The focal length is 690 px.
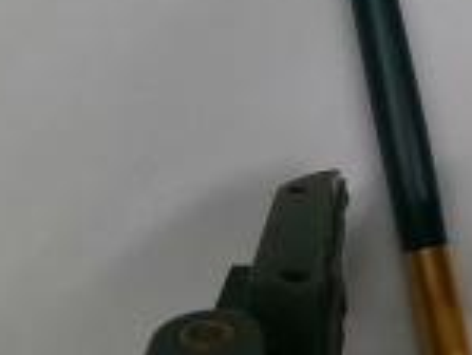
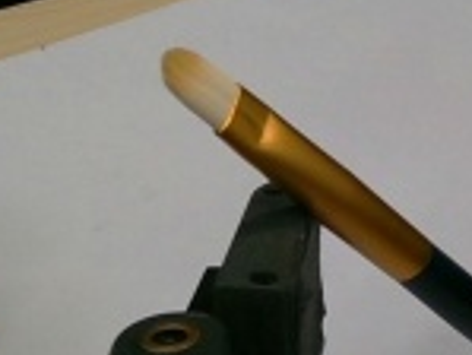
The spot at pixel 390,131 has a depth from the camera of 32.8 centimetres.
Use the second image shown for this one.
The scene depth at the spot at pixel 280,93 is 35.8 centimetres.
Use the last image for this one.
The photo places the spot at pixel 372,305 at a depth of 24.2 centimetres.
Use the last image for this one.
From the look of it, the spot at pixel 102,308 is 25.0 centimetres from the camera.
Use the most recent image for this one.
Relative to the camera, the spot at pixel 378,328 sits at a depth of 23.4 centimetres.
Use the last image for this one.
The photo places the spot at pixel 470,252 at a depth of 26.0 centimetres.
